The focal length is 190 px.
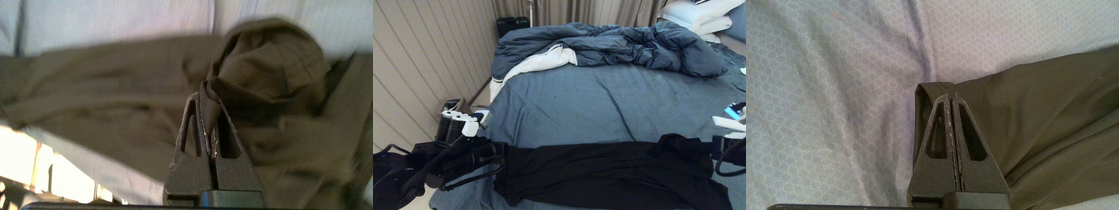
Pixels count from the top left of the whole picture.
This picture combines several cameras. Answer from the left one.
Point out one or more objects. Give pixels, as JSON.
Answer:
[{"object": "black cloth", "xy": [262, 67]}]

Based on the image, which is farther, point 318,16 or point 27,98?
point 27,98

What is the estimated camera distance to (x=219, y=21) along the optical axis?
0.765ft

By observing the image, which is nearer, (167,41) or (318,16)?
(318,16)

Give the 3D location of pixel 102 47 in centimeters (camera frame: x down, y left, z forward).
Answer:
(-9.7, 14.1, 31.5)

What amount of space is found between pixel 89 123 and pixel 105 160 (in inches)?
2.99

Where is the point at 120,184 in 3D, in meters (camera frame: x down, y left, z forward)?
(0.140, 0.118, 0.331)

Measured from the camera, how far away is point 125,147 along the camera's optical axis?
11.18 inches

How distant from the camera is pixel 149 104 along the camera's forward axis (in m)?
0.251

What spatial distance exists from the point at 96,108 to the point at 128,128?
0.074 meters

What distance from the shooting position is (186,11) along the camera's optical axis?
0.846ft

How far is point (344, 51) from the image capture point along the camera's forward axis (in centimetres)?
18.4

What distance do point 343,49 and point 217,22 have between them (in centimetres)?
13.8

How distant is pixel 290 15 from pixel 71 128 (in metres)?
0.376

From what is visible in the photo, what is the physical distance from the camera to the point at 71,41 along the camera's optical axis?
350mm

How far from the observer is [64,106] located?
33.1 centimetres

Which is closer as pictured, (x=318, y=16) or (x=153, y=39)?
(x=318, y=16)

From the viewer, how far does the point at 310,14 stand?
0.636 ft
